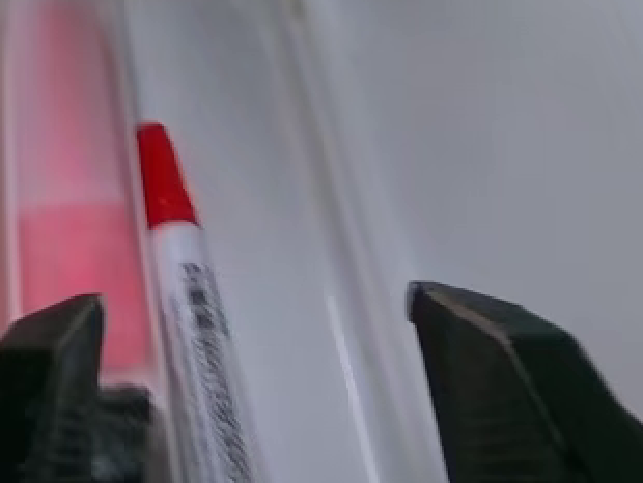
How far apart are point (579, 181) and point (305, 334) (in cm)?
6.7

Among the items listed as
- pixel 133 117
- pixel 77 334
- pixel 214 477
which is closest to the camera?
pixel 77 334

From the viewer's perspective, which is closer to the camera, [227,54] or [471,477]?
[471,477]

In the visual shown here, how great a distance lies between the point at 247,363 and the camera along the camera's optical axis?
0.185 meters

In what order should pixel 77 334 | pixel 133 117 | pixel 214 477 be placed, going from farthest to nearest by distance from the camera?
pixel 133 117 > pixel 214 477 > pixel 77 334

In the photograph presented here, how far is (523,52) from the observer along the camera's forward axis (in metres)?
0.178

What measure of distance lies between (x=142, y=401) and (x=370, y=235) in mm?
67

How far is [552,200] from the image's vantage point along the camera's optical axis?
16.7cm

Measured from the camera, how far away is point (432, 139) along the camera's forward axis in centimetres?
19.1

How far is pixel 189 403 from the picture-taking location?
0.168 metres

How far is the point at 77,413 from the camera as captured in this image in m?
0.083

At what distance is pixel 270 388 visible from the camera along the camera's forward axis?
183 mm

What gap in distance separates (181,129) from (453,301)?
0.130 metres

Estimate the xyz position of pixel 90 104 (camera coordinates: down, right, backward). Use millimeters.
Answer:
(-34, -58, -198)

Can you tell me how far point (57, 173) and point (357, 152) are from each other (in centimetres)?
7.3

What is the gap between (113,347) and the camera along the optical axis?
16.9 centimetres

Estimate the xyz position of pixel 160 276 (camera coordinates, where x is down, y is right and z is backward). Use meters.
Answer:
(0.008, -0.036, -0.180)

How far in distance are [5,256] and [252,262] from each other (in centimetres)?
5.8

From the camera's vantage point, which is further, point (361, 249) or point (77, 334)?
point (361, 249)

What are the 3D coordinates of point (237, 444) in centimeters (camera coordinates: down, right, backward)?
(4.1, -1.7, -16.4)

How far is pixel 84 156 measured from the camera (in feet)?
0.618

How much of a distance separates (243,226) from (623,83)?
0.088m

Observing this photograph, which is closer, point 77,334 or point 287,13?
point 77,334
